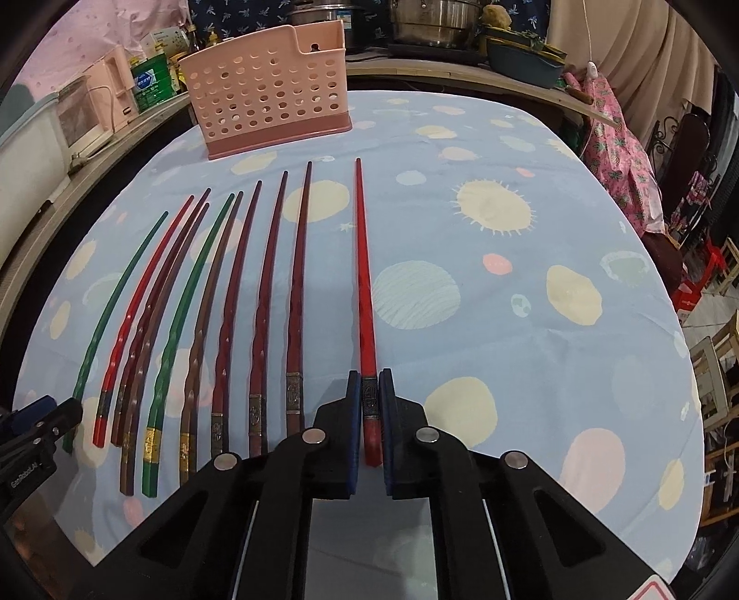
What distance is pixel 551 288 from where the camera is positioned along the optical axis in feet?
0.501

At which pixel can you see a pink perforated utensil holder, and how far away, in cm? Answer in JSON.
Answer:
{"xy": [273, 87], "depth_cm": 22.5}

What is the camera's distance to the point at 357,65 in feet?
1.531

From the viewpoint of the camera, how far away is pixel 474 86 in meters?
0.516

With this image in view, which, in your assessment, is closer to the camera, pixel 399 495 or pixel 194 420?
pixel 399 495

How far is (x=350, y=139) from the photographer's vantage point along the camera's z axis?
27.0 centimetres

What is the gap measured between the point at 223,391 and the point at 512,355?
146 mm

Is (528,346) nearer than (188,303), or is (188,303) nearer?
(528,346)

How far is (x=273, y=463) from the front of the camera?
0.064 m

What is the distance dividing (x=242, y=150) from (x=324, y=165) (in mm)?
131

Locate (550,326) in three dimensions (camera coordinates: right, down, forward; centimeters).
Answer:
(10.0, 0.9, 13.8)

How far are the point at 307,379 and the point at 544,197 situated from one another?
23.8 centimetres

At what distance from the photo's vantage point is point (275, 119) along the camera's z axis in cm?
25.9

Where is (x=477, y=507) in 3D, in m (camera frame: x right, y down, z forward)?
(0.023, 0.044, 0.049)

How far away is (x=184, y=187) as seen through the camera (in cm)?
24.9

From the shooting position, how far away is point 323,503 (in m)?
0.099

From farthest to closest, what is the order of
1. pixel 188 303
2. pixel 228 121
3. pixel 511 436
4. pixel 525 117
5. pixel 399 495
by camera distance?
pixel 525 117, pixel 228 121, pixel 188 303, pixel 511 436, pixel 399 495

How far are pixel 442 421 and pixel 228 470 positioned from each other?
9.0 cm
